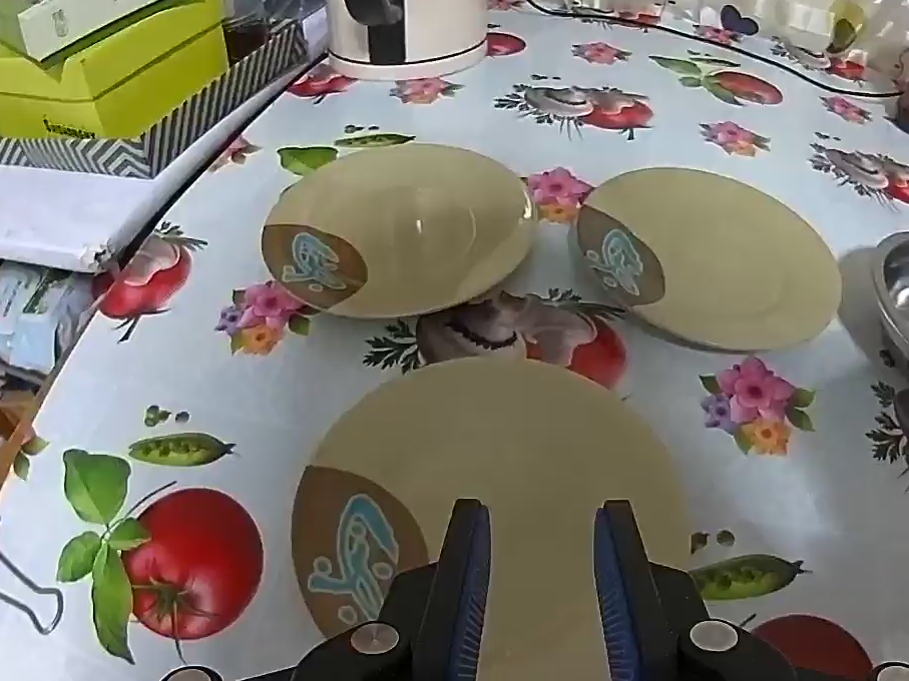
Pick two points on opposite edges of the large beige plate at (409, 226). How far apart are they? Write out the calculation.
True span ≈ 14.7 cm
Edge pixels: (262, 252), (533, 210)
Span in the image = √((533 − 262)² + (252 − 210)²) = 274 px
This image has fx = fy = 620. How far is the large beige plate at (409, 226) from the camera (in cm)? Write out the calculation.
Distance from the camera = focal length × true span / span in the image = 620 × 14.7 / 274 = 33.3 cm
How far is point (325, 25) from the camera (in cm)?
56.0
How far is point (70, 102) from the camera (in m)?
0.337
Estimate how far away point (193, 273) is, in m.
0.310
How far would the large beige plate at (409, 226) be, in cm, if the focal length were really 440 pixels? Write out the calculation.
Distance from the camera = focal length × true span / span in the image = 440 × 14.7 / 274 = 23.6 cm
